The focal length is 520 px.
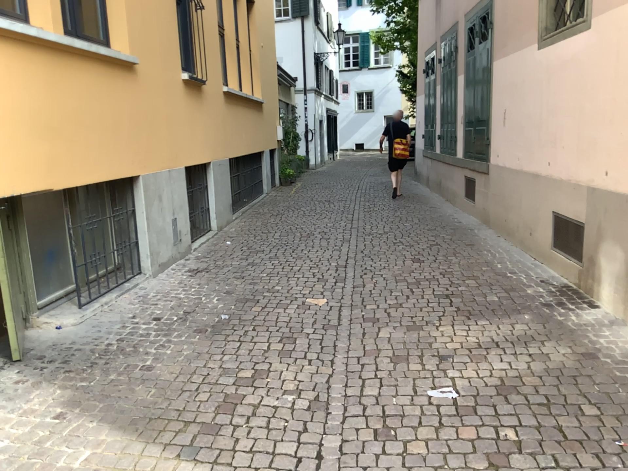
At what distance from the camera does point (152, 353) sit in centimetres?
348

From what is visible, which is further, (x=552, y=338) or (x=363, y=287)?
(x=363, y=287)

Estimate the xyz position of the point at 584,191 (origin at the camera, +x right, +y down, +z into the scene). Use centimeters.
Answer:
(225, -36, 425)

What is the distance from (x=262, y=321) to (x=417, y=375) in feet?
4.58

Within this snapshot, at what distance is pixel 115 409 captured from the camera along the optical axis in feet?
9.12

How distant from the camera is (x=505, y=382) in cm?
294

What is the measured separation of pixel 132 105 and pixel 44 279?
69.6 inches

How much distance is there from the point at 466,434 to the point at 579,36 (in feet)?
11.4

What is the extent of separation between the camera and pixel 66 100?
3811 millimetres

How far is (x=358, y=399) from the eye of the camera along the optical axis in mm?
2875

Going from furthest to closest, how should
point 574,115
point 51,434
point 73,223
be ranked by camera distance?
point 574,115
point 73,223
point 51,434

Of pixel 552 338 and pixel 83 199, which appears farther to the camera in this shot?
pixel 83 199

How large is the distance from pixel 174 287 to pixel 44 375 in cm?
180

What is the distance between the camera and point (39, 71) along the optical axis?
3.52m

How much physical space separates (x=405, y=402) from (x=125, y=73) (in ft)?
12.1

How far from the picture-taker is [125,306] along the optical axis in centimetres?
436

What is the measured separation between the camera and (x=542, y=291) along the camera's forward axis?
439 cm

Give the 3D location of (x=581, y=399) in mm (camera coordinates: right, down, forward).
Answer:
(1429, 860, 2725)

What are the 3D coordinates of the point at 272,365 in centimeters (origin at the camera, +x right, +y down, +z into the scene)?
(-23, 83, 331)

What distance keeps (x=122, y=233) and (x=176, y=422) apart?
2580 millimetres

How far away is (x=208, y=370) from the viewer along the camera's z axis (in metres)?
3.24

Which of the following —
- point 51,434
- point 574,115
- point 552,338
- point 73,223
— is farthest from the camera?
point 574,115

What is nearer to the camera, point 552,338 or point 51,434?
point 51,434
